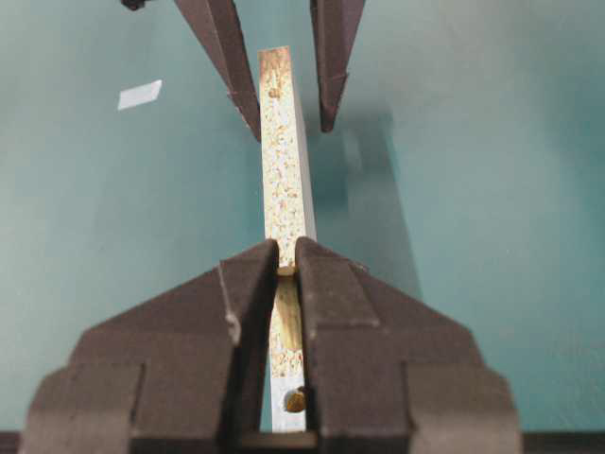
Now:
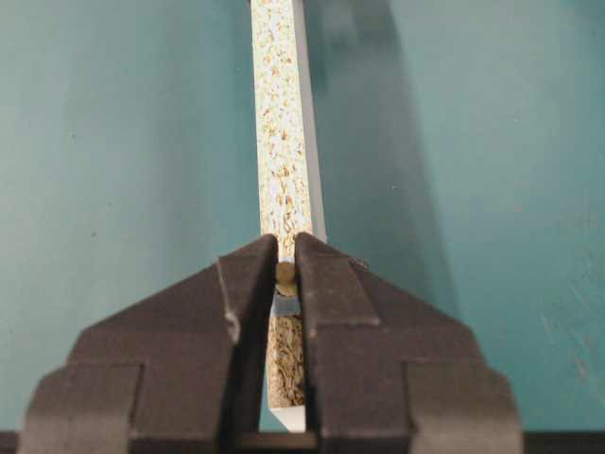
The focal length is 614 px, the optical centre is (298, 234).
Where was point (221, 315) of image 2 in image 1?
on the gripper
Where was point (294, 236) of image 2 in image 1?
moved
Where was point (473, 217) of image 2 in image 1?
hidden
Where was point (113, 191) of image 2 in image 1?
hidden
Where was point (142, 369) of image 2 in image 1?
on the gripper
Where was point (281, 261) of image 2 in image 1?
moved
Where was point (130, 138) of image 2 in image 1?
hidden
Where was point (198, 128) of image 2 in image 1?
hidden
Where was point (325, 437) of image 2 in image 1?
on the gripper
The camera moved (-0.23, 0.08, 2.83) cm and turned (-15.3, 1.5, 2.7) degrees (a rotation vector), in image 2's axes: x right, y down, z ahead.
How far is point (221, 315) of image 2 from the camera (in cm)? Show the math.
In image 1: it moves with the camera, so can't triangulate
Depth by eye ~ 10.0 cm
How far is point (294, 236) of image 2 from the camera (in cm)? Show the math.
In image 1: it moved, so can't triangulate
Depth by eye ~ 15.9 cm
